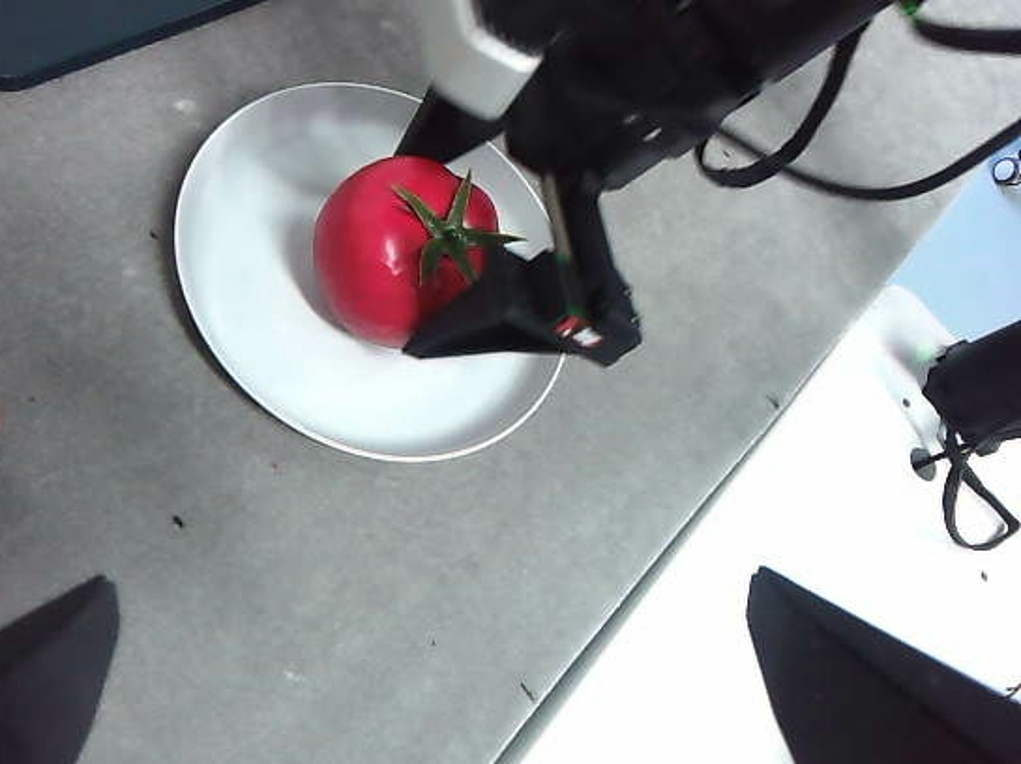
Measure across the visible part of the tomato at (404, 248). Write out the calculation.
True span ≈ 6.2 cm
Opposite edges: (345, 180), (450, 300)
Apparent span = sqrt((450 - 345)^2 + (300 - 180)^2) = 159 px
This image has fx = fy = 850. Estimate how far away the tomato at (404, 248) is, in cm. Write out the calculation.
Distance = focal length * true span / apparent span = 850 * 6.2 / 159 = 33.1 cm
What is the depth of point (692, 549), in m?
0.417
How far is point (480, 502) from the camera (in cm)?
38.0
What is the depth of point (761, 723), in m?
0.398
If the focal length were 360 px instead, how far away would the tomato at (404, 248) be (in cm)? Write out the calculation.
Distance = focal length * true span / apparent span = 360 * 6.2 / 159 = 14.0 cm
